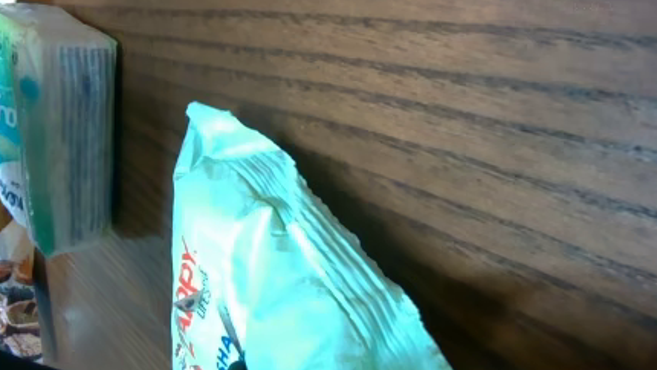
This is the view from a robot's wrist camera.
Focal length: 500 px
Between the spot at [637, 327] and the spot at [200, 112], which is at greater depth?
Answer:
The spot at [200, 112], by depth.
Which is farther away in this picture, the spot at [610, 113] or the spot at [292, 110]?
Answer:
That would be the spot at [292, 110].
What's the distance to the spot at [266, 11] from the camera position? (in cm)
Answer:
Close to 11 centimetres.
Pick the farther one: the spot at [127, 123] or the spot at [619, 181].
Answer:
The spot at [127, 123] lies farther out.
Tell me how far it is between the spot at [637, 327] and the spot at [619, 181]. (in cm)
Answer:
Around 2 centimetres.
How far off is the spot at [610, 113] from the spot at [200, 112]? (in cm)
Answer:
About 7 centimetres, straight-line.
